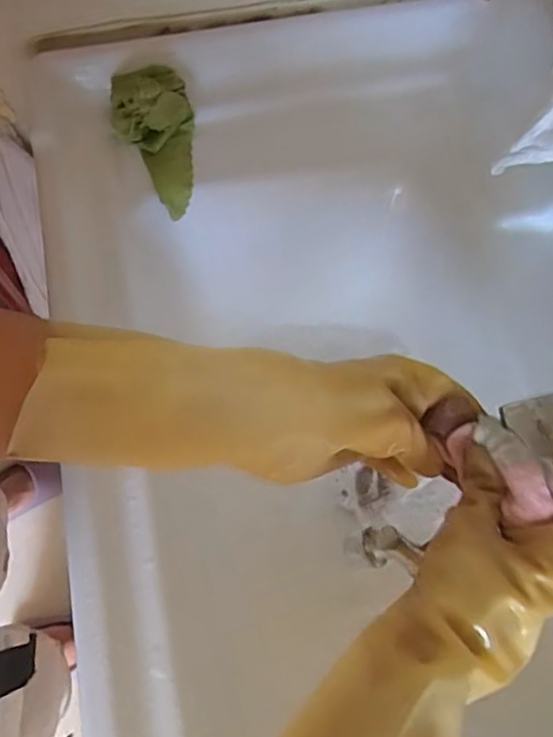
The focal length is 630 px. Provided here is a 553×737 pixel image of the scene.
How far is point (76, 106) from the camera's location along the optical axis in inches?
21.22

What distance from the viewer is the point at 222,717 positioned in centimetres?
56.8

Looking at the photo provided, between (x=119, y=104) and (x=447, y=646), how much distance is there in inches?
18.27

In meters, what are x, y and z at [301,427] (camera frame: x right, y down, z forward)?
(0.012, 0.031, 0.353)

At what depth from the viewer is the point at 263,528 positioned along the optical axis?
0.609m

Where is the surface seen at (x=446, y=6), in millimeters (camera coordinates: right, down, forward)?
(154, -331, 560)

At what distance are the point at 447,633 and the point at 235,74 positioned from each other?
0.470 metres

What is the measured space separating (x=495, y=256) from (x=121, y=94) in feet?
1.165

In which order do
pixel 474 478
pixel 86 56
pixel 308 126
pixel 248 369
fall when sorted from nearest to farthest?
pixel 248 369 < pixel 474 478 < pixel 86 56 < pixel 308 126

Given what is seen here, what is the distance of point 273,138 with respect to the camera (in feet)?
1.858

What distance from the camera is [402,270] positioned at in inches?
23.17

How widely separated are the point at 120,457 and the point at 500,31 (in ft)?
1.659

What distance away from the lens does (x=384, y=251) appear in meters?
0.587

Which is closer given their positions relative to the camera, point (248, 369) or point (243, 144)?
point (248, 369)

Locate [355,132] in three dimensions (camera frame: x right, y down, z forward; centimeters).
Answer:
(7.3, -22.4, 58.5)

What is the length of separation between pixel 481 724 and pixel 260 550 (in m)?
0.214

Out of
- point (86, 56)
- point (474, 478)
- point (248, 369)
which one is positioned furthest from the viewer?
point (86, 56)

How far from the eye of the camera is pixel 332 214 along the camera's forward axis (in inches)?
22.70

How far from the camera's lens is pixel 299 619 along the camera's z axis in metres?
0.582

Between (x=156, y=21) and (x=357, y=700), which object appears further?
(x=156, y=21)

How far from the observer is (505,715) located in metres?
0.485

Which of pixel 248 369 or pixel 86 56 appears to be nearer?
pixel 248 369

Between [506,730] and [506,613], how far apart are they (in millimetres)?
187
